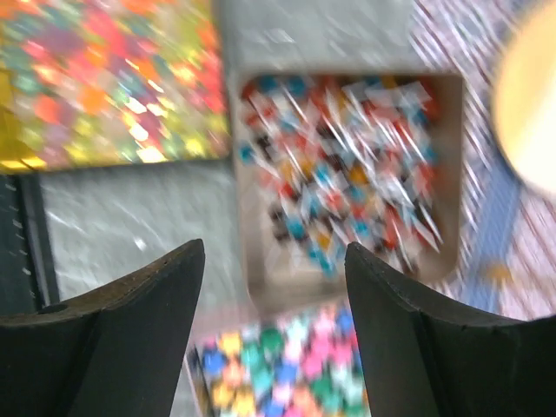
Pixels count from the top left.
Looking through the camera, the surface at (122, 28) is about 25.9 centimeters away.
Looking through the camera, the surface at (386, 72) is about 29.5 centimeters away.
Looking through the camera, the surface at (213, 22) is about 26.7 centimeters away.
